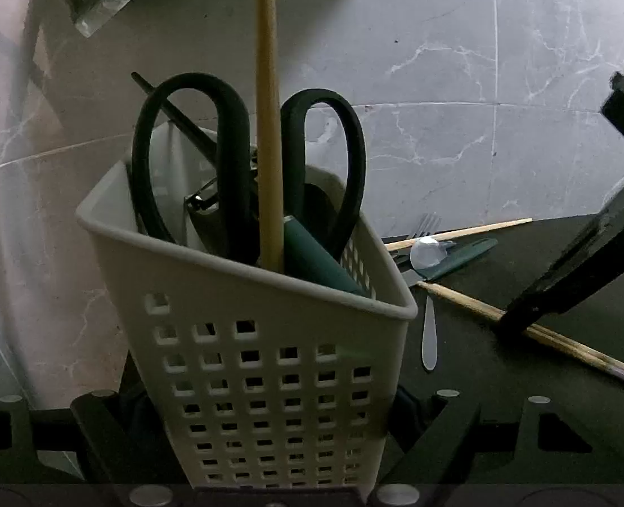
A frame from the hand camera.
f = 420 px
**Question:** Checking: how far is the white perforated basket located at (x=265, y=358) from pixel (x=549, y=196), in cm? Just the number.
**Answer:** 49.2

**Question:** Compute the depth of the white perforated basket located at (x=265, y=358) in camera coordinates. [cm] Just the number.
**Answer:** 9.8

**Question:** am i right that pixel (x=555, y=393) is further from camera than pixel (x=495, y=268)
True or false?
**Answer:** false

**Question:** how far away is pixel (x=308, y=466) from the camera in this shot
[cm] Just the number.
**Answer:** 12.1

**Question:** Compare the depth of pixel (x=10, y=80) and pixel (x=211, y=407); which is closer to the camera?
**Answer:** pixel (x=211, y=407)

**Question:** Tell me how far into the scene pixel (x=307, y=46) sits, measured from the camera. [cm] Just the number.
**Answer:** 34.3

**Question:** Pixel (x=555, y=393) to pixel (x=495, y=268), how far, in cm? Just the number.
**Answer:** 16.2

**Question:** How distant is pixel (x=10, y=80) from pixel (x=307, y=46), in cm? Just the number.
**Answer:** 28.0

